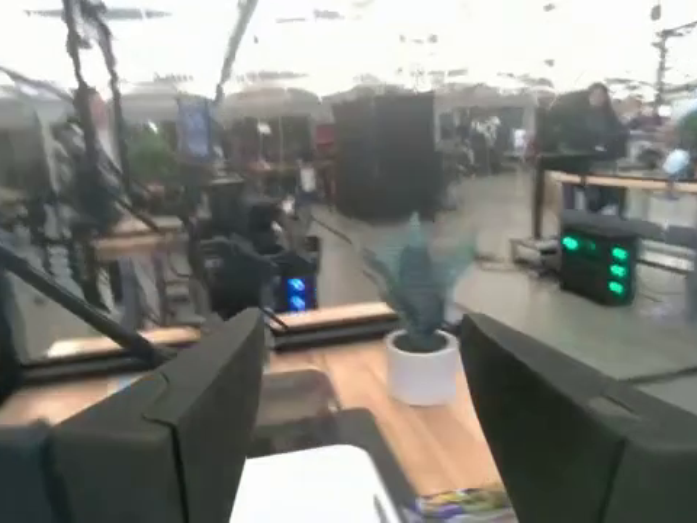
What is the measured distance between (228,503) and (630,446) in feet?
0.201

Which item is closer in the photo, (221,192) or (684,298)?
(221,192)

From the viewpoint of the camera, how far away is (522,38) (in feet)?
14.515

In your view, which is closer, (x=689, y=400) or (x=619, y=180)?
(x=689, y=400)

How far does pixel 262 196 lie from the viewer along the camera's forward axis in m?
0.649

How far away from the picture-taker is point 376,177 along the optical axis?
4.303 meters

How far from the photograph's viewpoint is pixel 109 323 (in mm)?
721

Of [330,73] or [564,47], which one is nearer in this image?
[330,73]

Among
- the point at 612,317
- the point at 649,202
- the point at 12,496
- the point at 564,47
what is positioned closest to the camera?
the point at 12,496

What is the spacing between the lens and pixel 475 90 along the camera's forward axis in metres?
4.429

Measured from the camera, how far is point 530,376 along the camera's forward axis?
7.7cm

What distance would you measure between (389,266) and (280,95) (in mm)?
3635

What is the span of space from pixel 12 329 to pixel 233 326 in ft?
2.512

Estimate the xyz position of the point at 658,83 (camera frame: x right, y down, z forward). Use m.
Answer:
(2.689, -1.548, 4.251)

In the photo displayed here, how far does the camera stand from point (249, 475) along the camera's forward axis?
405 millimetres

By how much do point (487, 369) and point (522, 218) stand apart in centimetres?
505.8

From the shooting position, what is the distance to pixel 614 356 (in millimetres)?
3066

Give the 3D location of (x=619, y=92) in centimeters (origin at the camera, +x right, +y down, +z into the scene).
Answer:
(249.0, -156.1, 448.6)

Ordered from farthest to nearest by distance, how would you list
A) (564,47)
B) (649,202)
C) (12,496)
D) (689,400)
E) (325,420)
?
(564,47), (649,202), (689,400), (325,420), (12,496)

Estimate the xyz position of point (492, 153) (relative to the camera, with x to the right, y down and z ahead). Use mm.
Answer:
(1376, -1037, 4606)

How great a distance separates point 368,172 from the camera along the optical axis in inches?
168.10

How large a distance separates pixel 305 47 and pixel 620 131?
281.0 centimetres

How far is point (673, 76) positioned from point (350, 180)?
2.869 meters
